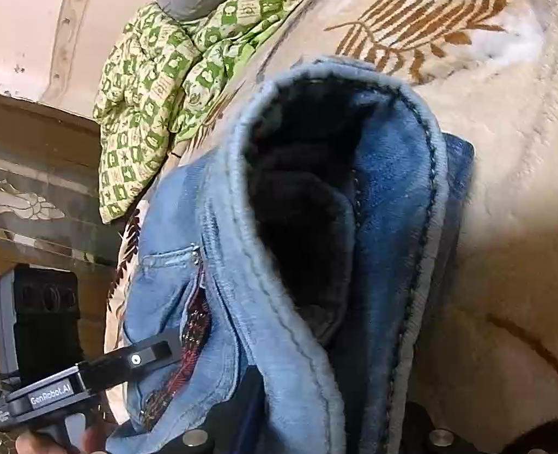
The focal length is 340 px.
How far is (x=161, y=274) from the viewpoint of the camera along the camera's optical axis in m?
0.199

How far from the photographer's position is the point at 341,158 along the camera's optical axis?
110 millimetres

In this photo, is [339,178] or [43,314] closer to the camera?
[339,178]

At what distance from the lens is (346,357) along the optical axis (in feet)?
0.305

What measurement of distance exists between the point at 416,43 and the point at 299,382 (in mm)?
197

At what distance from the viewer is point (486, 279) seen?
9.1cm

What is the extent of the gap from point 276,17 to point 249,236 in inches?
18.41

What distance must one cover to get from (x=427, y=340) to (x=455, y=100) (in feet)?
0.352

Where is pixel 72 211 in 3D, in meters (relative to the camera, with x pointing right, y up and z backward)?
(-0.753, 0.088, -1.062)

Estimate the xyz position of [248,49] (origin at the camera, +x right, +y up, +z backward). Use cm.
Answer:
(-5.2, 27.6, -46.6)

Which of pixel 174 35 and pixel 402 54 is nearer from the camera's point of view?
pixel 402 54

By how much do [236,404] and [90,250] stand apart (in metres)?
1.191

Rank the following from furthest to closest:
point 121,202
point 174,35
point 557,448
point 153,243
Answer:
1. point 121,202
2. point 174,35
3. point 153,243
4. point 557,448

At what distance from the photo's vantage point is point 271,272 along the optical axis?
73mm

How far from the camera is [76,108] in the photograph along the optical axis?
1.130 m

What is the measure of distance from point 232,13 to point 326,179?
486mm

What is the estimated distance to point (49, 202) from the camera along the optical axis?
3.326 ft

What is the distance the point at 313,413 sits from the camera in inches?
2.71

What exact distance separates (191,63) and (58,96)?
38.82 inches

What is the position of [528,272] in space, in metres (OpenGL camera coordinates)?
(0.074, -0.010, -0.079)

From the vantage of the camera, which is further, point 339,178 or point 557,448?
point 339,178

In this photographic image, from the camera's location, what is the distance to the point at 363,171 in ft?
0.354

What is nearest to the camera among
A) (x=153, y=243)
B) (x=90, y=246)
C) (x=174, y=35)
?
(x=153, y=243)
